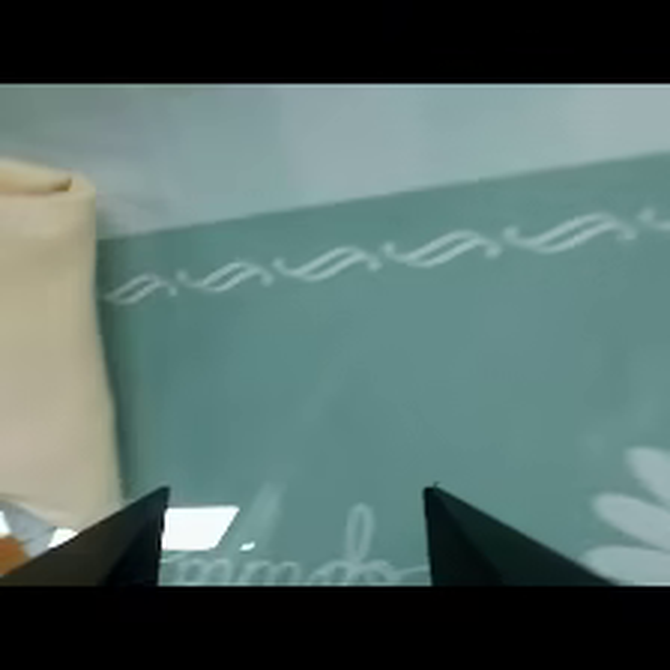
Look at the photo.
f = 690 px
<question>Which object, the point at x=638, y=213 or the point at x=498, y=453, has more distance to the camera? Return JSON.</question>
<answer>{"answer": "point at x=498, y=453"}</answer>
<question>Which object, the point at x=426, y=557 or the point at x=563, y=207, has more distance to the camera? Return JSON.</question>
<answer>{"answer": "point at x=426, y=557"}</answer>
<question>Give the depth of the point at x=270, y=106 relative to the camera. Answer in metres. Return JSON.</question>
<answer>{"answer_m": 0.210}</answer>
<question>Is it more than 0.3 m from the camera to the point at x=647, y=231? Return JSON.</question>
<answer>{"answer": false}</answer>
<question>The point at x=527, y=372 is how far from the camera? Answer in metres. Return JSON.</question>
<answer>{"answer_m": 0.217}</answer>
<question>Tell me how far it is between the point at x=498, y=453 and the point at x=647, y=231. Answer in metres. Return JSON.</question>
<answer>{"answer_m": 0.082}</answer>
